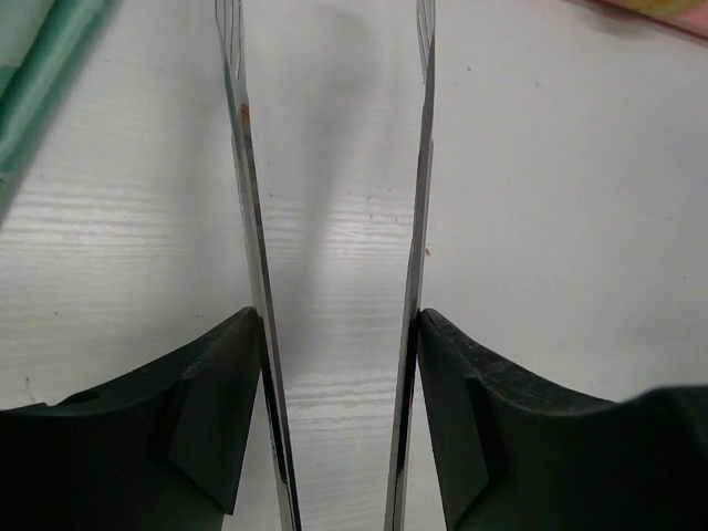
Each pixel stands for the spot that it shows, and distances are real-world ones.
The distance separating the spot at pixel (x=148, y=462) and the spot at pixel (x=642, y=48) is roughly 36.3 cm.
By my estimate, the spot at pixel (x=295, y=385) is 19.4 cm from the camera.
The camera depth at the spot at pixel (x=472, y=56) is 23.4 cm.
Behind the spot at pixel (x=148, y=462), at a greater camera distance, sits the spot at pixel (x=642, y=48), by 21.7 cm.
Relative to the camera, the spot at pixel (x=382, y=478) sits at a depth of 21.0 cm.
The distance from the camera to the spot at pixel (x=181, y=506) is 8.5 cm.
The image puts the spot at pixel (x=41, y=92) at a depth of 15.3 cm.
